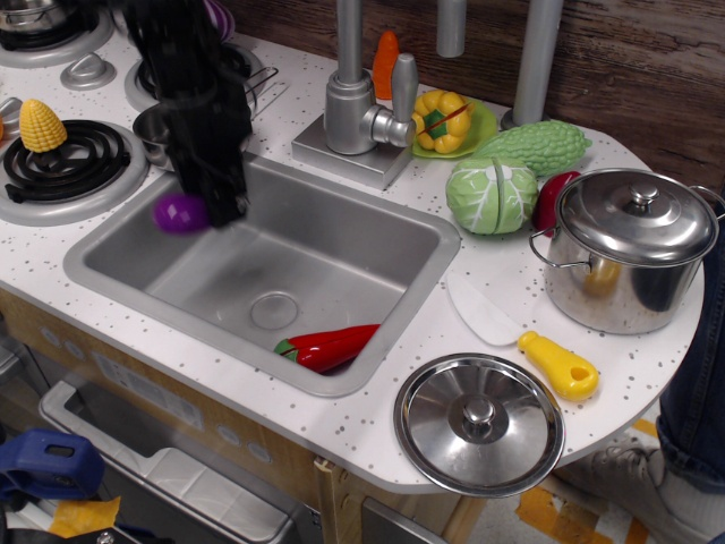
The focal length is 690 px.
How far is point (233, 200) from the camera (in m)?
0.478
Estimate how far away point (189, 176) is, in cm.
52.3
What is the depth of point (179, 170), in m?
0.514
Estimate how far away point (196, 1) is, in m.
0.407
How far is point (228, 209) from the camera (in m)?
0.511
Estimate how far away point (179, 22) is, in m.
0.444
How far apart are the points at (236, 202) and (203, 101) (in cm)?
7.1
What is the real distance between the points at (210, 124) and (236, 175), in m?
0.042
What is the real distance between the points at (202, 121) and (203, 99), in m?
0.020
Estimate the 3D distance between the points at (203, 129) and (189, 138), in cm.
1.1
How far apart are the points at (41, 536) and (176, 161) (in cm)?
30.7
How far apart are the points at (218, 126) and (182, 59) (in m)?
0.056
